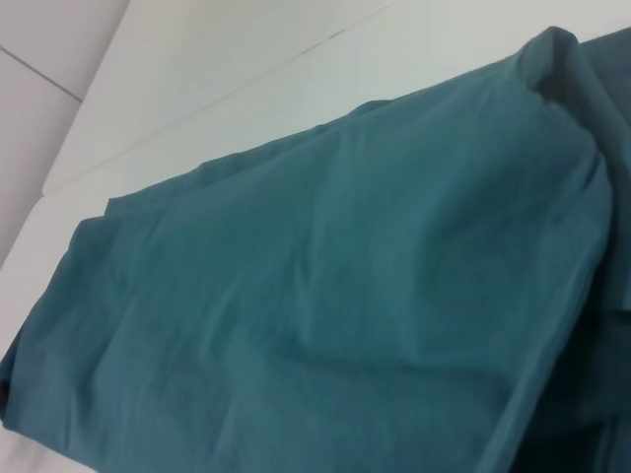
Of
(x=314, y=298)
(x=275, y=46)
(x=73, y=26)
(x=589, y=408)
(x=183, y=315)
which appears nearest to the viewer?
(x=589, y=408)

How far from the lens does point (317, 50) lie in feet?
1.562

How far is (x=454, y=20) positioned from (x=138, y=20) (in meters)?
0.736

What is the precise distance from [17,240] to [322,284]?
675 millimetres

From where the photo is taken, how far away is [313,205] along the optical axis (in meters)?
0.359

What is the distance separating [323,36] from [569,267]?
0.323m

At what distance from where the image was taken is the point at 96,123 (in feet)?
2.778

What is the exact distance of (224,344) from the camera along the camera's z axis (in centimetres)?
35.2

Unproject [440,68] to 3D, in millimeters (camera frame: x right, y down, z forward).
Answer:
(70, -101, 355)

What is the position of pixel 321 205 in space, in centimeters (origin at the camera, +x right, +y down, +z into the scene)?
(0.1, -2.0, 35.2)

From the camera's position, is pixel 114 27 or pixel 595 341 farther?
pixel 114 27

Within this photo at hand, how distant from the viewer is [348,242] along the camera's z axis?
1.049 ft

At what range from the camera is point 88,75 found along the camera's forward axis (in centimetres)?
100.6

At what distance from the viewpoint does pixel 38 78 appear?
0.944 meters

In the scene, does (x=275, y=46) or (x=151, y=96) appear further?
(x=151, y=96)

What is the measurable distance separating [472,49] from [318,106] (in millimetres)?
126

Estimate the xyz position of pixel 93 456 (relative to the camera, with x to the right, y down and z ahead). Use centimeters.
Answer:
(-14.9, 14.2, 39.6)

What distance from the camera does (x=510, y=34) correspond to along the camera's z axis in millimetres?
326

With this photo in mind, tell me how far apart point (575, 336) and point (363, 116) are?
0.204 meters

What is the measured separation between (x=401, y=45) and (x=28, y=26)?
2.544 feet

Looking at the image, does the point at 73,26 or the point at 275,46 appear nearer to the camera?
the point at 275,46

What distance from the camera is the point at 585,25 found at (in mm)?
292

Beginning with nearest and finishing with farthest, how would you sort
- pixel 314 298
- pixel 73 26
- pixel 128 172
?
pixel 314 298, pixel 128 172, pixel 73 26
